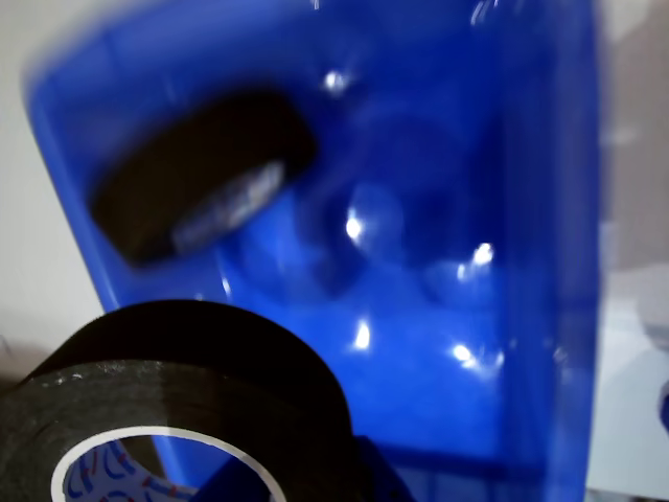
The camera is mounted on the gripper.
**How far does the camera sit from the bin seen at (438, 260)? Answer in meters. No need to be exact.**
about 0.16 m

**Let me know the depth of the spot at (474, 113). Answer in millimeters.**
about 138 mm

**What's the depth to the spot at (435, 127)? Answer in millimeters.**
about 145 mm

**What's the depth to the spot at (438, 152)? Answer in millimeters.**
about 147 mm

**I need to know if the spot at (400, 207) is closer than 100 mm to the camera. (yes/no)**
no

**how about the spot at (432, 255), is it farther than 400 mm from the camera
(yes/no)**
no

